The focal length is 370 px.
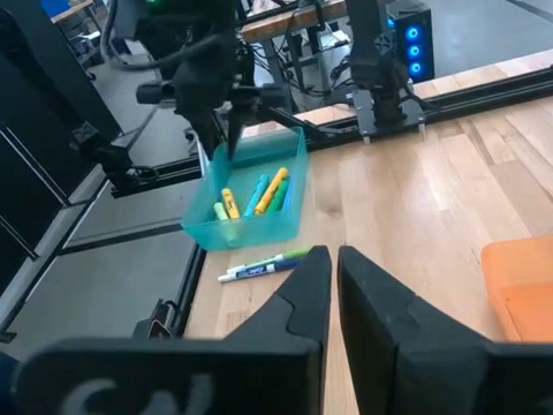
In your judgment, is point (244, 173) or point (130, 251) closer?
point (244, 173)

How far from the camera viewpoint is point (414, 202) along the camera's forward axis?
567 mm

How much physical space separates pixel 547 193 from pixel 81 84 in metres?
3.950

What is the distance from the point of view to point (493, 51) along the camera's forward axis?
2.770 meters

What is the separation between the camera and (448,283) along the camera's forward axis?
1.454 feet

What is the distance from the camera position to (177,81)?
40.7 cm

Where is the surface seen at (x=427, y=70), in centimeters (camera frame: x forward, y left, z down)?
(271.2, -112.1, -100.9)

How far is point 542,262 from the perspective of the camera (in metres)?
0.397

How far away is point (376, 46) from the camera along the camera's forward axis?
63.0 centimetres

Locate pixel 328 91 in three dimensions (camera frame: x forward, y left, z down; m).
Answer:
(2.702, -0.382, -0.835)

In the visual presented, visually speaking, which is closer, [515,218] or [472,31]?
[515,218]

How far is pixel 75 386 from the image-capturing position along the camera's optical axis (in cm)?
3.6

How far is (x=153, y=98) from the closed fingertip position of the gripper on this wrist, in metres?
0.411

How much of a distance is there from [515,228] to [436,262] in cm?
11.3

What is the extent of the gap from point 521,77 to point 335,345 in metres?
0.649

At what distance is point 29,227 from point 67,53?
1811 millimetres

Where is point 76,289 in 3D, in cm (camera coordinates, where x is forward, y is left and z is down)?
(213.8, 109.7, 45.5)

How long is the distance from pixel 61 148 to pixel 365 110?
3035 mm

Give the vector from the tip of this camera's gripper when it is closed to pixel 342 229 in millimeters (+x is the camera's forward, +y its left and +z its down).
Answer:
(468, -85, 16)

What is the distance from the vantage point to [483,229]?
0.485 m

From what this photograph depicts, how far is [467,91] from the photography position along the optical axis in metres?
0.731

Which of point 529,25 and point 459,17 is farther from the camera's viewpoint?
point 459,17

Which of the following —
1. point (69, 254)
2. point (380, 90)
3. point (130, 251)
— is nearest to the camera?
point (380, 90)

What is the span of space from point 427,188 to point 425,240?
0.114 m

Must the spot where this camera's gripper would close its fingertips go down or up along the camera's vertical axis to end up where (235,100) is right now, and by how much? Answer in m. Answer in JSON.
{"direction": "up", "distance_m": 0.149}

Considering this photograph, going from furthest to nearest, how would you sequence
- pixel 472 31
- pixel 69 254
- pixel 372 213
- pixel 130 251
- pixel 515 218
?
1. pixel 472 31
2. pixel 69 254
3. pixel 130 251
4. pixel 372 213
5. pixel 515 218

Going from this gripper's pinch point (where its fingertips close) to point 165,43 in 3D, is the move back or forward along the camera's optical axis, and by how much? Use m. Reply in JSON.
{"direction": "forward", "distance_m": 0.295}
